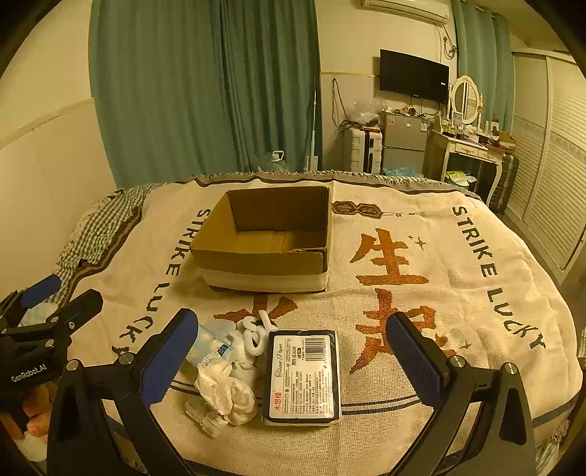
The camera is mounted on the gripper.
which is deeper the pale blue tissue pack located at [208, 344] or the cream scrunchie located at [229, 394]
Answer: the pale blue tissue pack
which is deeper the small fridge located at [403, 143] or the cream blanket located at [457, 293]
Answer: the small fridge
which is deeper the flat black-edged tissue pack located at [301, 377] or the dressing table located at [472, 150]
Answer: the dressing table
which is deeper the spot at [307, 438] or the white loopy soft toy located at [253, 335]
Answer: the white loopy soft toy located at [253, 335]
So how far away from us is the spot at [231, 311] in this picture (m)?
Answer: 0.369 m
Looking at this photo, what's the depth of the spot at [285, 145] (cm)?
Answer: 213.5 cm
